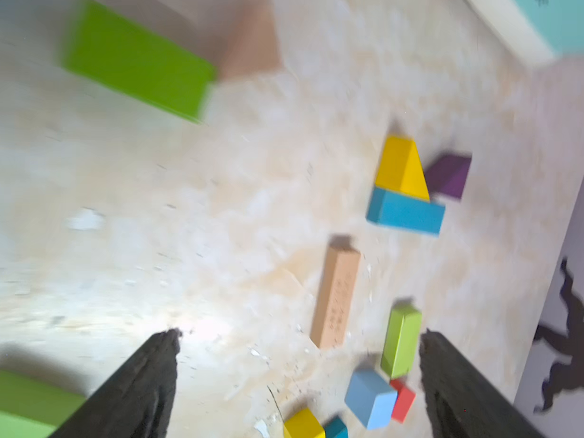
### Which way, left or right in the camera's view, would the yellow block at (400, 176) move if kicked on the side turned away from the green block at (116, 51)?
left

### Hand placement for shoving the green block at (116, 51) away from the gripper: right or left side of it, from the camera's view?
right

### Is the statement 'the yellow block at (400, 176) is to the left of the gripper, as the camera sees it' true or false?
false

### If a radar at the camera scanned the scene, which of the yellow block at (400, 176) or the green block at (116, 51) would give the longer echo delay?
the yellow block

